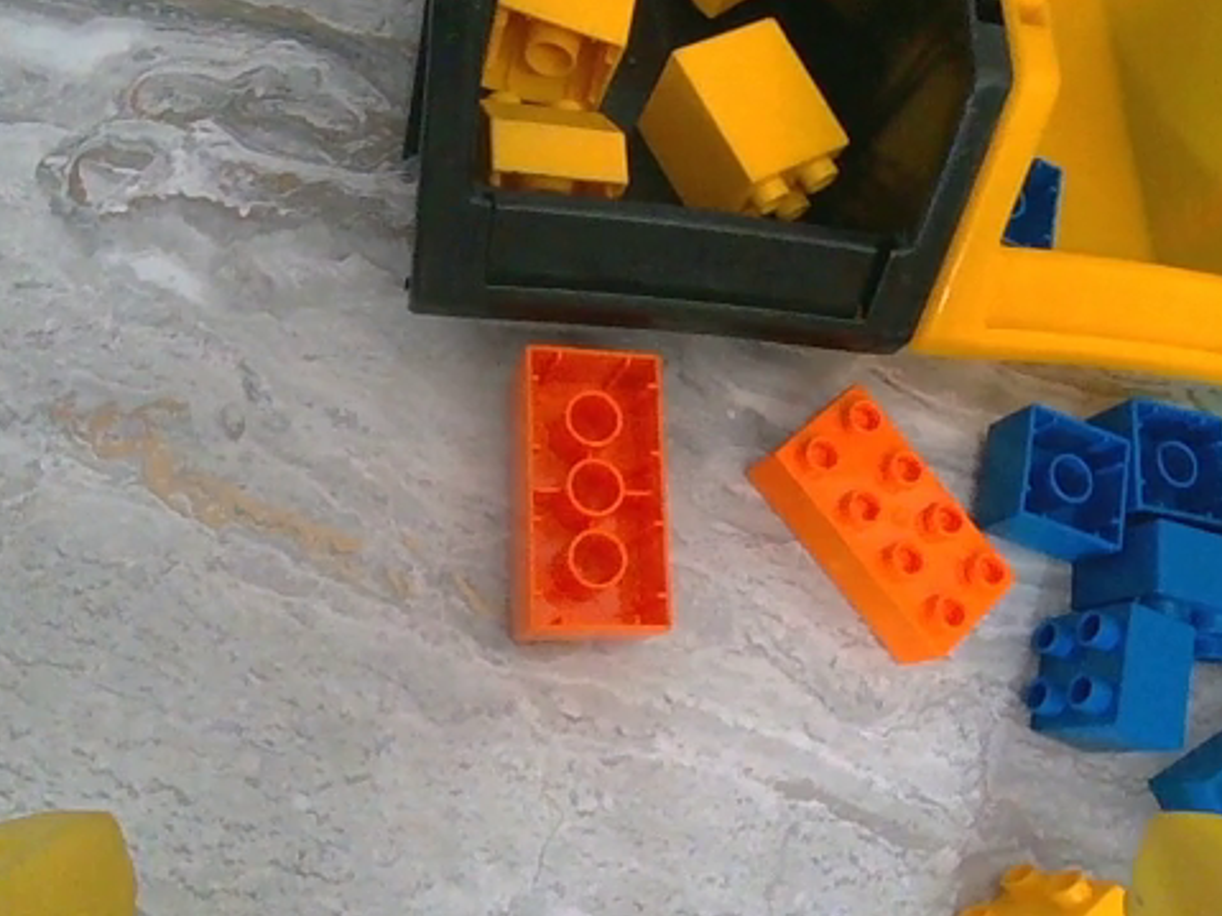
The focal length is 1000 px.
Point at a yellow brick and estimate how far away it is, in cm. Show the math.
Pixel: (741, 128)
Endpoints: (669, 175), (814, 85)
Size in pixels = sqrt((814 - 669)**2 + (175 - 85)**2) = 171 px
Actual size ~ 4.2 cm
Depth = focal length * actual size / size in pixels = 1000 * 4.2 / 171 = 24.6 cm
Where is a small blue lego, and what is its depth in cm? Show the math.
Pixel: (1052, 468)
Endpoints: (983, 470), (1123, 495)
Size in pixels = sqrt((1123 - 983)**2 + (495 - 470)**2) = 142 px
Actual size ~ 3.6 cm
Depth = focal length * actual size / size in pixels = 1000 * 3.6 / 142 = 25.4 cm
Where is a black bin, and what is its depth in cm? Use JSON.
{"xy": [889, 8], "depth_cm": 24.0}
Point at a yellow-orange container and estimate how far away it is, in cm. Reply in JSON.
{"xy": [1218, 85], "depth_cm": 29.1}
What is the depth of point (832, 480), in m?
0.241
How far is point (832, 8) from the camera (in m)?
0.267
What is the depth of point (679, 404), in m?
0.256
